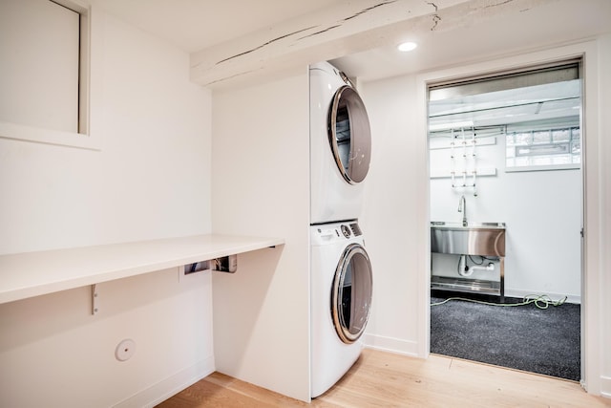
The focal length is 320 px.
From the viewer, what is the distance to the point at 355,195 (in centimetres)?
212

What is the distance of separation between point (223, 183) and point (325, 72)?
3.01ft

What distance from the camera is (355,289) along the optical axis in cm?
214

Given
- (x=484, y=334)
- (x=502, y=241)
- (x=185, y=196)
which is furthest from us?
(x=502, y=241)

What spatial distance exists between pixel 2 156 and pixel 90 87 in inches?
18.3

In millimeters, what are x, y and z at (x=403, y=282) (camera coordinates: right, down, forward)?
(720, 576, 2332)

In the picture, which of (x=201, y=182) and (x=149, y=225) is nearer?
(x=149, y=225)

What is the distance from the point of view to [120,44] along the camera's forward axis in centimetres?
160

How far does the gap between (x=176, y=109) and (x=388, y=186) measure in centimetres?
154

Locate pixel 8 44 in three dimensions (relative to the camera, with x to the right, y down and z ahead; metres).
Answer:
(-1.17, -0.63, 1.25)

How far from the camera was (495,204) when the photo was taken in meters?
3.86

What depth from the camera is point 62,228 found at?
137 cm

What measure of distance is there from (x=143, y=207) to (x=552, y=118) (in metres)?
4.28

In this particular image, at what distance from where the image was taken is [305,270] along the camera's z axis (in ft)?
5.70

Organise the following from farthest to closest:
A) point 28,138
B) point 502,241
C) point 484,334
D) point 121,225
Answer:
1. point 502,241
2. point 484,334
3. point 121,225
4. point 28,138

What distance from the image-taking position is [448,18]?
4.17ft

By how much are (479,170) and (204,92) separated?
3405 millimetres

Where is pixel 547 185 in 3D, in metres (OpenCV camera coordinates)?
(2.76, -0.21, 3.62)

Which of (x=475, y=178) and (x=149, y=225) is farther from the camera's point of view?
(x=475, y=178)

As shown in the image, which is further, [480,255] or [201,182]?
[480,255]

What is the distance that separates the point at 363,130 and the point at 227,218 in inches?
43.3

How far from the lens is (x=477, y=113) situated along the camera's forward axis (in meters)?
3.47

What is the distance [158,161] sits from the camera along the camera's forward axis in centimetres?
177
